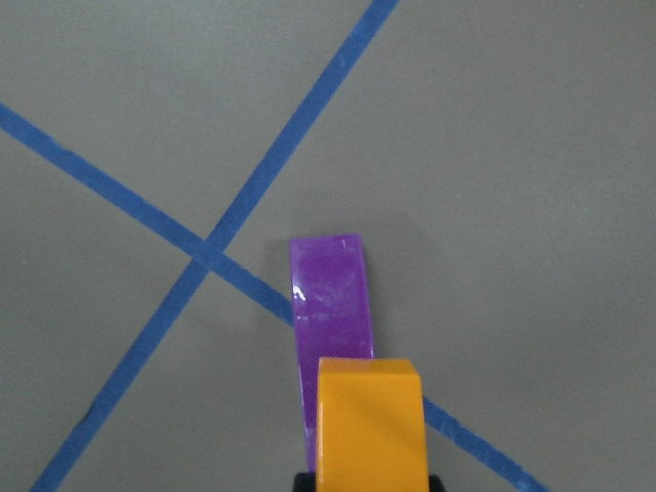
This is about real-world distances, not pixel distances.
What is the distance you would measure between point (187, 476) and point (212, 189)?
0.442 ft

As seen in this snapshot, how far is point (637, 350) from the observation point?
221 mm

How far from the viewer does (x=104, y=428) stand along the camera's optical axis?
0.22 metres

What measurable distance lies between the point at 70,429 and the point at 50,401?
0.02 meters

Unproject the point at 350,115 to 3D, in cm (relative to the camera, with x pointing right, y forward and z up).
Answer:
(1.0, 21.7, 5.9)

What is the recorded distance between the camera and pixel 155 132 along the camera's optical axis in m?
0.22

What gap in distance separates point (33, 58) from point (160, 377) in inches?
6.20

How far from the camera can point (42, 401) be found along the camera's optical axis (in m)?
0.22

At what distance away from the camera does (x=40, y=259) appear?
0.22 m

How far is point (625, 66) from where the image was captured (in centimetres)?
21.7

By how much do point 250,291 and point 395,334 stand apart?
70 millimetres

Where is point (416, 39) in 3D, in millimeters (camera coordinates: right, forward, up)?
(40, 217, 94)

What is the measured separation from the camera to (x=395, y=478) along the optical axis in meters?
0.14

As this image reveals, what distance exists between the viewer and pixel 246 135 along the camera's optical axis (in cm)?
21.7

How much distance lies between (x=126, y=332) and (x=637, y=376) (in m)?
0.24

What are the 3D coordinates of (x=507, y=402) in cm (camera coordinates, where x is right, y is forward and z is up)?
(8.4, 22.2, -7.4)

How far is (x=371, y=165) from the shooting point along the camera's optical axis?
218 millimetres

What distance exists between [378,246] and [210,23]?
5.03 inches
